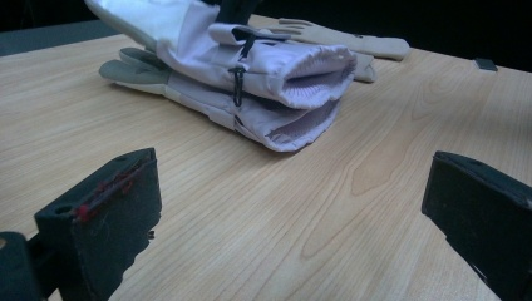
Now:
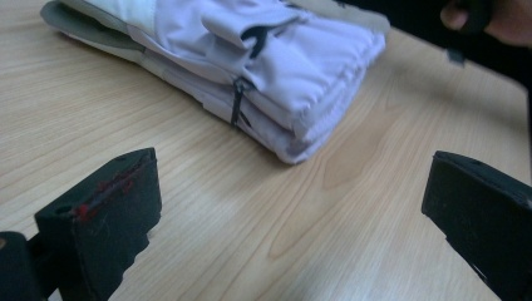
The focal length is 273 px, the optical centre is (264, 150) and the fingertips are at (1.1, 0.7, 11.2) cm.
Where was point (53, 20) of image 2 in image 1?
[107, 72]
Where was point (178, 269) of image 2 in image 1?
[219, 270]
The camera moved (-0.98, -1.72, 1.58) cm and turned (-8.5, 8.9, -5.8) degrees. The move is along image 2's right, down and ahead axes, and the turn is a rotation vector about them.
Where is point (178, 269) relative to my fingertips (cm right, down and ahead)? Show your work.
Same point in image 1: (219, 270)
Lens distortion: small
With the camera's turn undone = (219, 270) rotated by (8.5, -8.9, 5.8) degrees = (168, 221)
Disparity in y = 221 - 269 = -48 px
Pixels from centre = 221 - 150 = 71 px
Depth = (focal length × move down - pixels from centre × move ahead) / disparity = (273 × (-1.72) - 71 × 1.58) / (-48) = (-469.56 - 112.18) / (-48) = -581.74 / (-48) = 12.1 cm
Right of the camera = (x - centre x) × depth / focal length = (178 - 264) × 12.1 / 273 = -3.8 cm
Down from the camera = (y - centre y) × depth / focal length = (269 - 150) × 12.1 / 273 = 5.3 cm
Offset = (right, down, depth) - fingertips = (-3.8, 5.3, 12.1) - (1.1, 0.7, 11.2) = (-4.9, 4.6, 0.9) cm
If I closed now, would that point be between the fingertips? no
